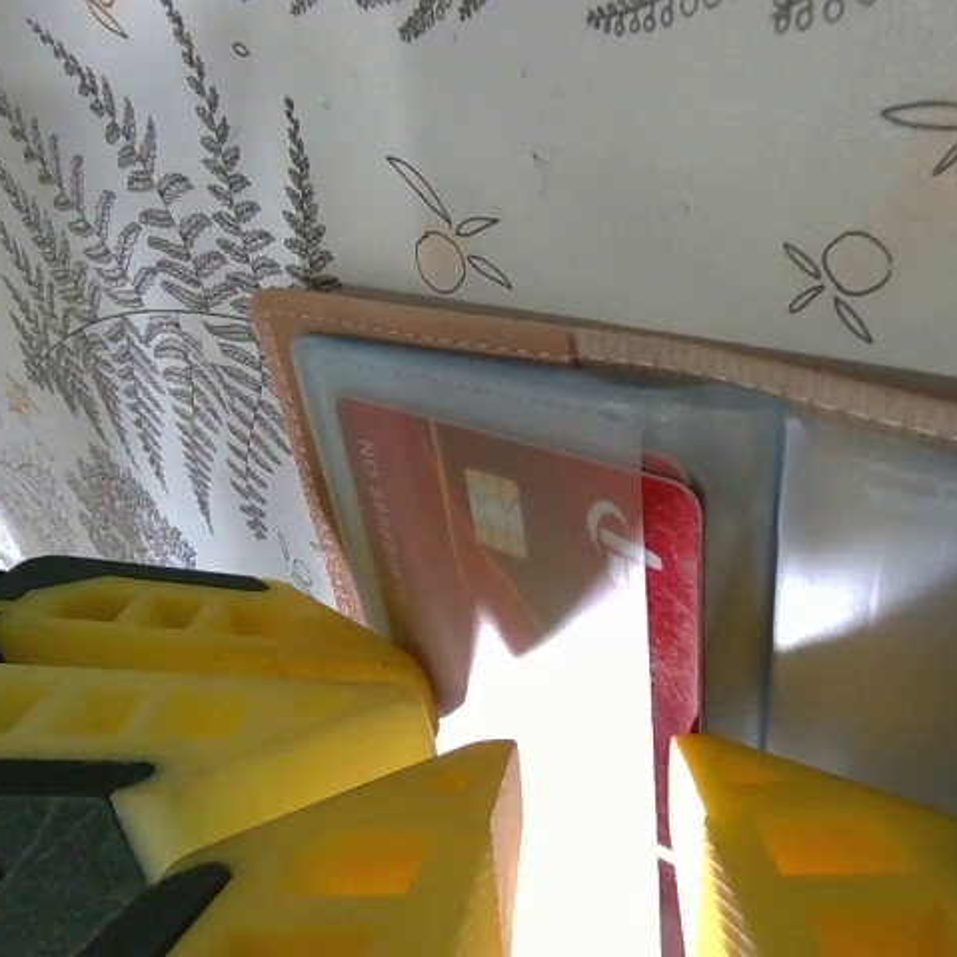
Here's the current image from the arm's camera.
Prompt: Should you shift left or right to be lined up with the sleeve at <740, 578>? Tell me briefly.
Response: Relative to the end effector, the sleeve at <740, 578> falls on the right.

